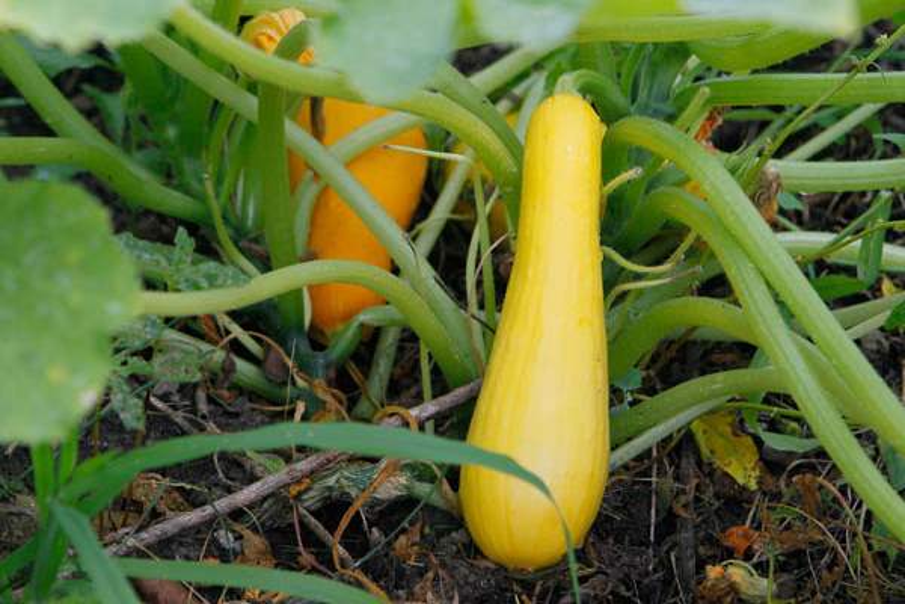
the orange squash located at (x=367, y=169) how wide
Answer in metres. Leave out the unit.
0.067

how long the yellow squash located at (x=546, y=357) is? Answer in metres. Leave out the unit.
0.201

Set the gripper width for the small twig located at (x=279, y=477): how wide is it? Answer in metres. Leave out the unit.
0.007

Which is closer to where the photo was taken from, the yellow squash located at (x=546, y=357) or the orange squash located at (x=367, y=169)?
yellow squash

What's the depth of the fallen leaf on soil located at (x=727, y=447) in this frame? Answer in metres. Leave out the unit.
0.961

